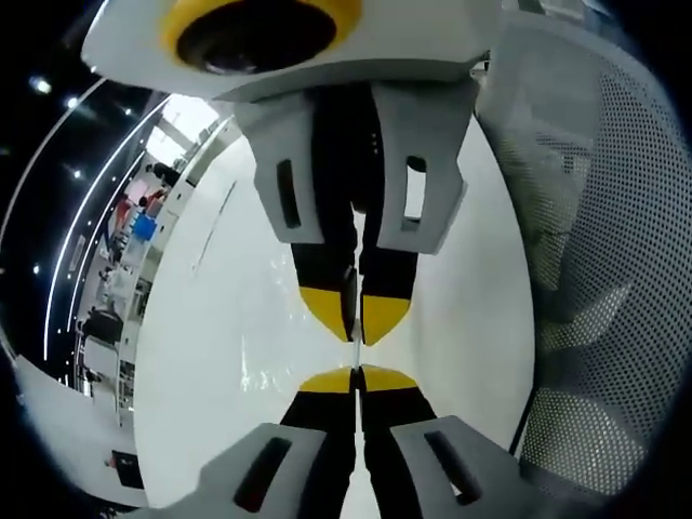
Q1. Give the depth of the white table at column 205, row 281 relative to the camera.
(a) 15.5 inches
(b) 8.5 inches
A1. (a)

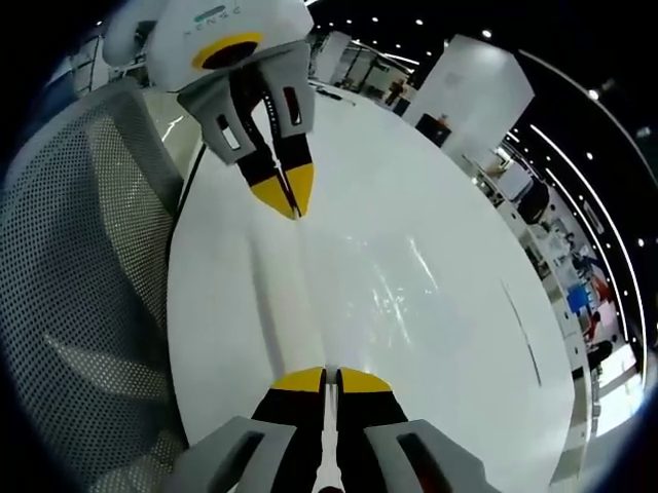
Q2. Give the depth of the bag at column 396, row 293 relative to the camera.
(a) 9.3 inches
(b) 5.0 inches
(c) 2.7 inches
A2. (a)

